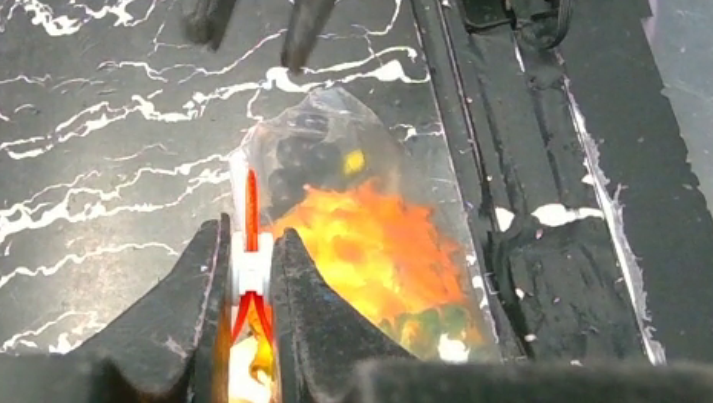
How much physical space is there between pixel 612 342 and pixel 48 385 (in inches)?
16.20

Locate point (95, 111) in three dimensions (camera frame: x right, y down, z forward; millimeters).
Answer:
(-191, -66, 463)

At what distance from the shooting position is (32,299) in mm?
436

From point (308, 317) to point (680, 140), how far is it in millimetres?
392

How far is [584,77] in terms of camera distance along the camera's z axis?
0.438m

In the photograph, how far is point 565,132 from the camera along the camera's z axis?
43.5cm

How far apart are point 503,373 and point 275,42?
45.1cm

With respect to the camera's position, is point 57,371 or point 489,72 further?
point 489,72

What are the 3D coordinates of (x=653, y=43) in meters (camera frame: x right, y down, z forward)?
(0.186, -0.101, 0.442)

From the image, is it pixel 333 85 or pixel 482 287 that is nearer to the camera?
pixel 482 287

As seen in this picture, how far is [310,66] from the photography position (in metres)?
0.458

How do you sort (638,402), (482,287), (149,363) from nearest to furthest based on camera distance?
1. (638,402)
2. (149,363)
3. (482,287)

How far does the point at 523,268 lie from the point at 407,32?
6.80 inches

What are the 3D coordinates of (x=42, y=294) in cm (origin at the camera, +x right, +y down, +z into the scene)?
(-21.6, 6.5, 43.6)

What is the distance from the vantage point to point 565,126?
0.436m

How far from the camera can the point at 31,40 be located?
0.481 metres

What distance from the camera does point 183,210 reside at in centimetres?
44.2

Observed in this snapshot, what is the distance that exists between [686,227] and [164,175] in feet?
1.068

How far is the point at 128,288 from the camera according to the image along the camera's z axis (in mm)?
433

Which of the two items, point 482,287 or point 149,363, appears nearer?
point 149,363

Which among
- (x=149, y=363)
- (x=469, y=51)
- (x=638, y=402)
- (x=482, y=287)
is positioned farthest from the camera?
(x=469, y=51)

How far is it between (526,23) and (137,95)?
27.1 centimetres

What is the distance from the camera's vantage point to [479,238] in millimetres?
427
